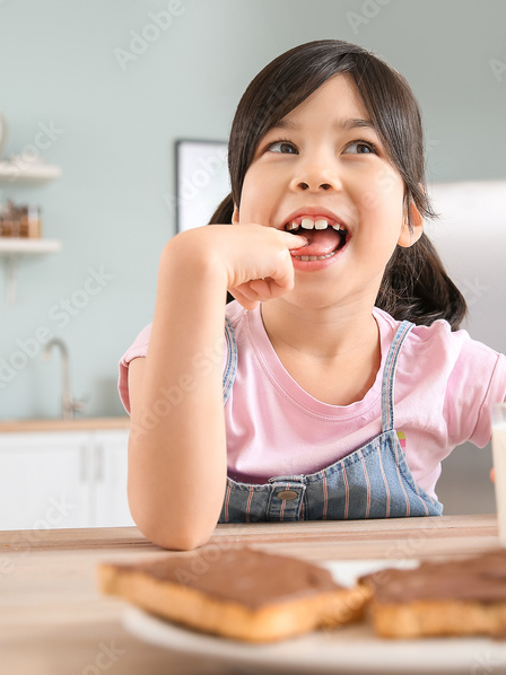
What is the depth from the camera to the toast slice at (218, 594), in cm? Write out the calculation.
Opposite edges: (99, 565), (361, 618)
Actual span across the line of sight ≈ 13.4 cm
Span in the image = sqrt((361 - 99)^2 + (618 - 565)^2) = 267 px
Focal length ≈ 850 px
Depth = focal length * actual span / span in the image = 850 * 13.4 / 267 = 42.7 cm
